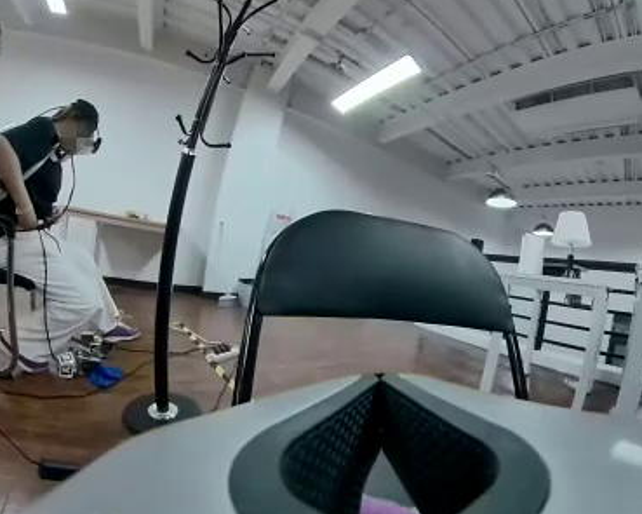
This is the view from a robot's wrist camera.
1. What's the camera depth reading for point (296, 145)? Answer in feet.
roughly 11.1 feet
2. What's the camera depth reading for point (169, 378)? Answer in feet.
roughly 3.8 feet
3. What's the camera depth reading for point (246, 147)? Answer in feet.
roughly 9.7 feet
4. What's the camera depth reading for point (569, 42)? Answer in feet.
roughly 4.4 feet
